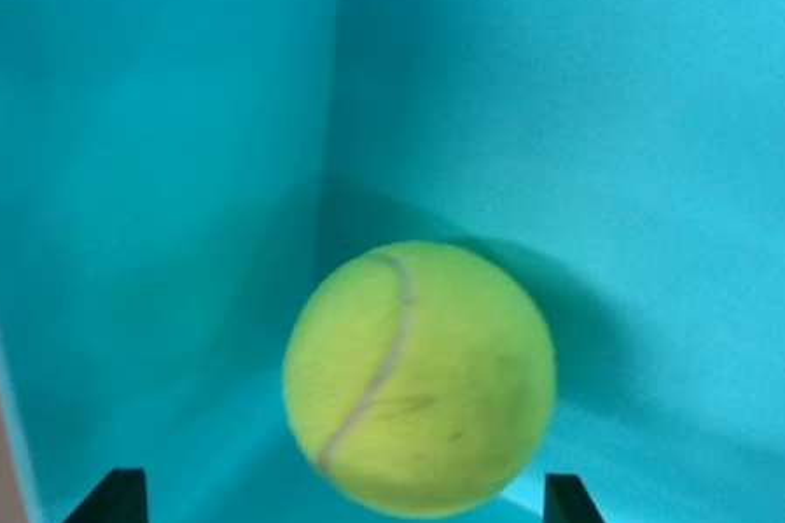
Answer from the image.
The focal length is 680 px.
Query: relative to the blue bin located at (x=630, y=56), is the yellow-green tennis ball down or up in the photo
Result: down
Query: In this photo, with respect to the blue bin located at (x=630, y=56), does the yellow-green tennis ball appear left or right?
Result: left
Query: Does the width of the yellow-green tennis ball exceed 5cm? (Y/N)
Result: Y
